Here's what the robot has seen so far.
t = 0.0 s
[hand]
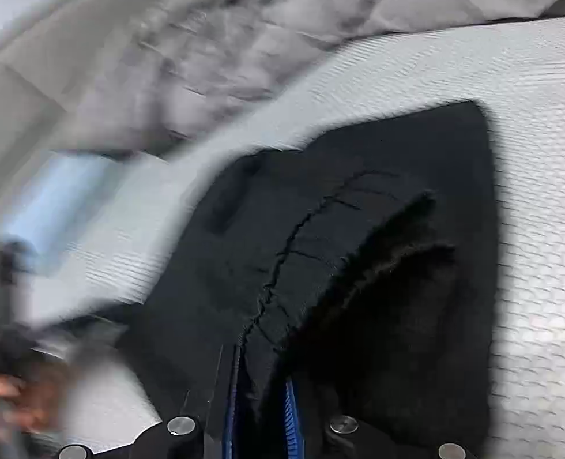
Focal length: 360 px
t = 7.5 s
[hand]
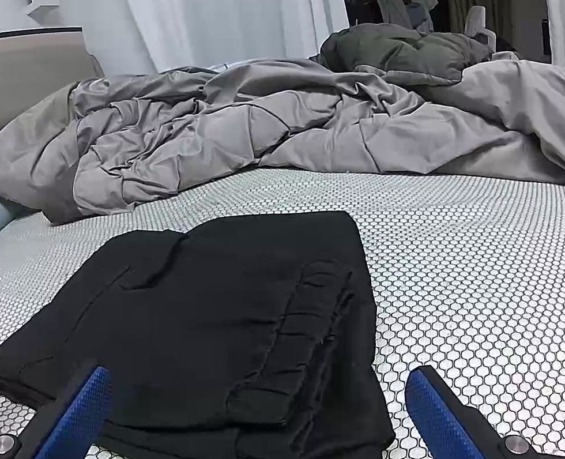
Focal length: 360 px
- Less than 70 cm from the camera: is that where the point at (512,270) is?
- yes
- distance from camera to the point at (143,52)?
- around 184.3 cm
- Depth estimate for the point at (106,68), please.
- around 190.0 cm
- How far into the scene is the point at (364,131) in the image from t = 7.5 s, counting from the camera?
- around 61.6 cm
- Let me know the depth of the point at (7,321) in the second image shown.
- around 35.1 cm
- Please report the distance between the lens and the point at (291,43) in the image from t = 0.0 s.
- around 57.6 cm
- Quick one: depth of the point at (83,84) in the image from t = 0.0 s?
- around 83.1 cm
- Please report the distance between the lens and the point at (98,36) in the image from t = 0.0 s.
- around 137.2 cm
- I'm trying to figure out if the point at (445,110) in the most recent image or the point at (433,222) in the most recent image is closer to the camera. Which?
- the point at (433,222) in the most recent image
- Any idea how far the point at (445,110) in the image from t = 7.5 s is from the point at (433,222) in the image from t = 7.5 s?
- around 27.6 cm
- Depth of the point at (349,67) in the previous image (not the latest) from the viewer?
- around 50.1 cm
